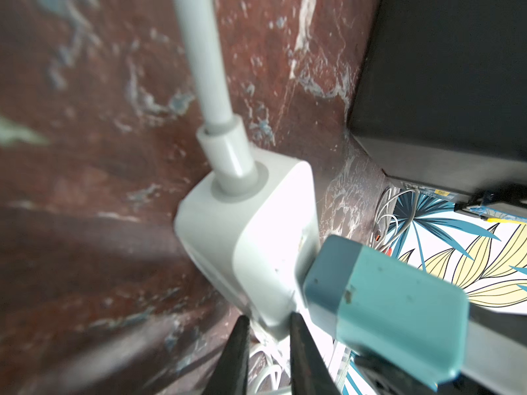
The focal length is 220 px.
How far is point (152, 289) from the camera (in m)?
0.066
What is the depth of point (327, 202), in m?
0.169
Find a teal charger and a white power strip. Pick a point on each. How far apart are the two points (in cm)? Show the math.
Teal charger: at (387, 307), depth: about 6.9 cm
White power strip: at (253, 239), depth: about 5.8 cm
Gap in the image plane: about 4.6 cm
Depth gap = 6.9 - 5.8 = 1.1 cm
Total distance = sqrt(gap in the image plane^2 + depth gap^2) = sqrt(4.6^2 + 1.1^2) = 4.7 cm
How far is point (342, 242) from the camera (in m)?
0.086
